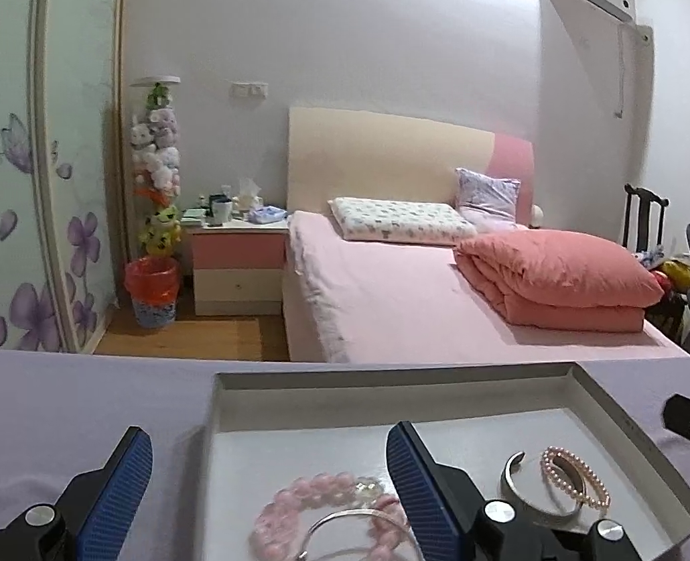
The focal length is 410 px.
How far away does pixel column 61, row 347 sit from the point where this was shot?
About 127 cm.

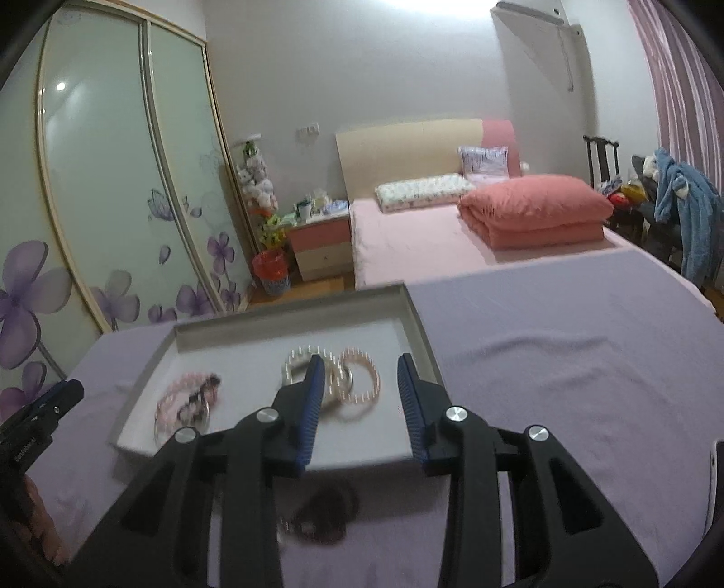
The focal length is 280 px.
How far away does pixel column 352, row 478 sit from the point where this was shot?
About 15 cm.

